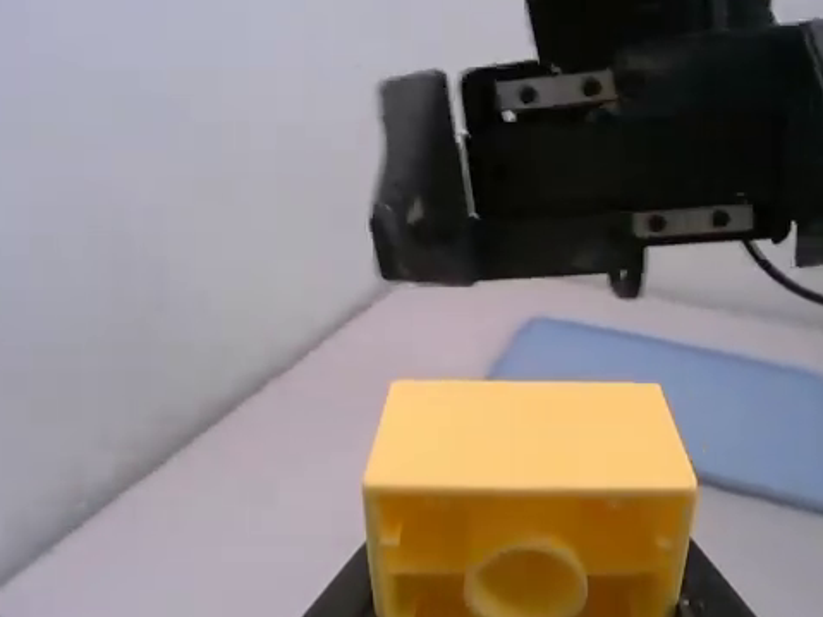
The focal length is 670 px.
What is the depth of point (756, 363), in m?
0.836
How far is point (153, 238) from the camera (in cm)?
53.1
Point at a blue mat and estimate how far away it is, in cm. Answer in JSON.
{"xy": [701, 409], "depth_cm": 71.5}
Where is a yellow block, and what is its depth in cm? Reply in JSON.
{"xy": [531, 435], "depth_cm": 6.5}
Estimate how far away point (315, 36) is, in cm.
69.1
